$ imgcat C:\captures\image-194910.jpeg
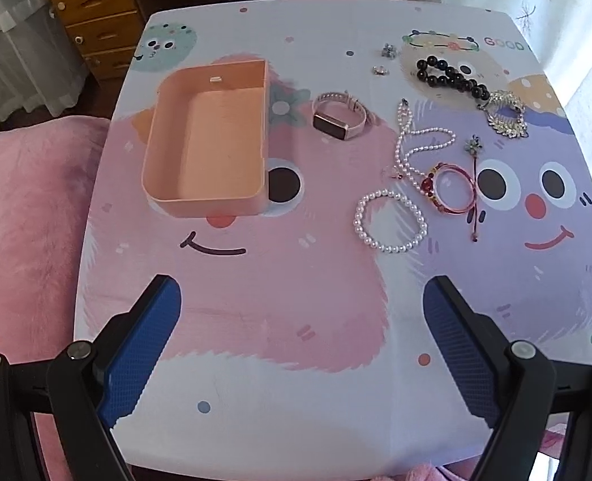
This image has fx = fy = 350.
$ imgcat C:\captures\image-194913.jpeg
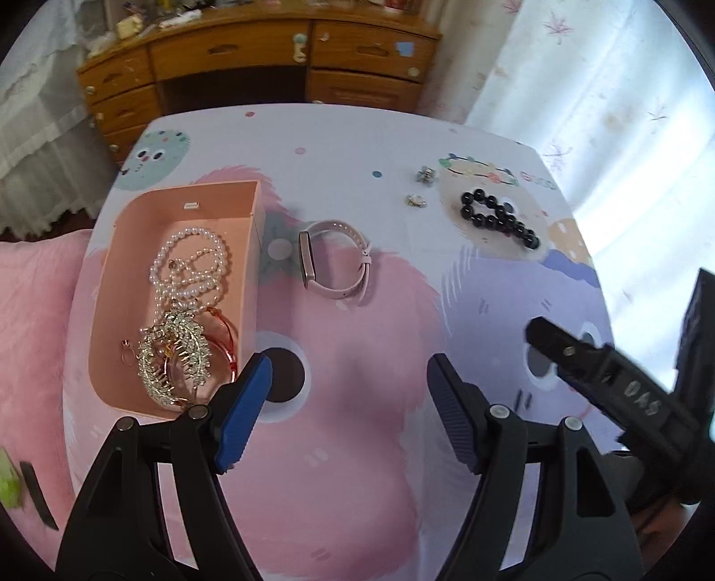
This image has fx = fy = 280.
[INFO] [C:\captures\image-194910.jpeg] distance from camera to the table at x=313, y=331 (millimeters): 331
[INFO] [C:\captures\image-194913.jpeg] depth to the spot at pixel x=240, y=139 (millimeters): 290
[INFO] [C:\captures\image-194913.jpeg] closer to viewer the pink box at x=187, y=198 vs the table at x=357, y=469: table
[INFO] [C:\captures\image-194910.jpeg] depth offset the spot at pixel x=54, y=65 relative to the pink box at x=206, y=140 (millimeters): 613
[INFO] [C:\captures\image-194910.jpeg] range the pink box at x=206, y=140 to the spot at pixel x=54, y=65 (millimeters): 1191
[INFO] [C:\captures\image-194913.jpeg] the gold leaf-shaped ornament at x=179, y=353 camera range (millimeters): 176
